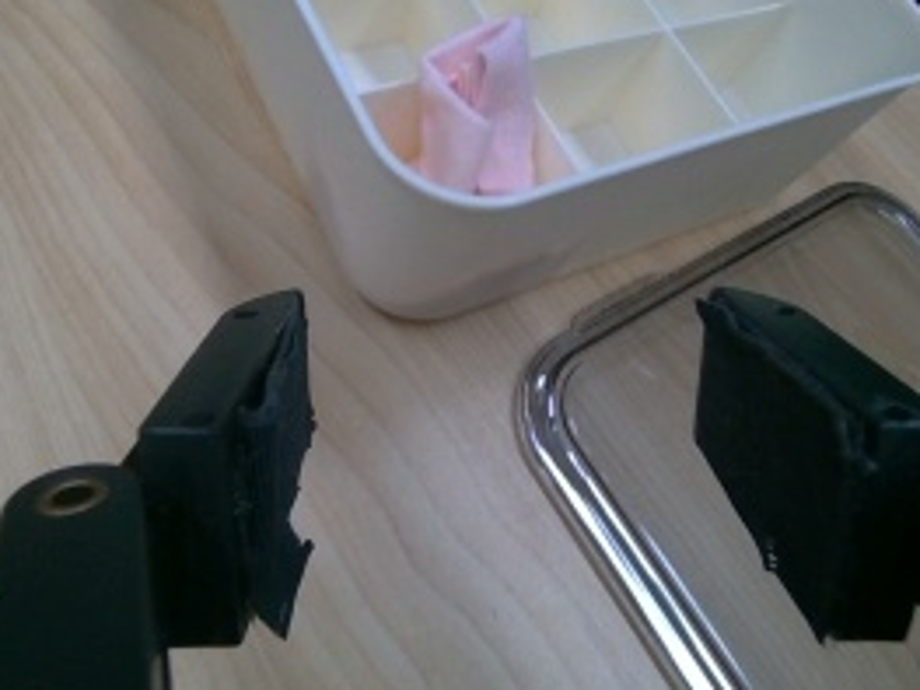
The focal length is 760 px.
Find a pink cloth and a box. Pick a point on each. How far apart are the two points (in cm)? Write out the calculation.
Pink cloth: at (473, 159), depth ≈ 21.2 cm
Box: at (725, 33), depth ≈ 27.4 cm
Gap across the image ≈ 11.0 cm
Depth gap = 27.4 − 21.2 = 6.2 cm
Straight-line distance = √(gap across the image² + depth gap²) = √(11.0² + 6.2²) = 12.6 cm
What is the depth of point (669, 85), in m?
0.261
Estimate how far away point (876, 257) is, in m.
0.296
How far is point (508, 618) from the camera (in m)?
0.204
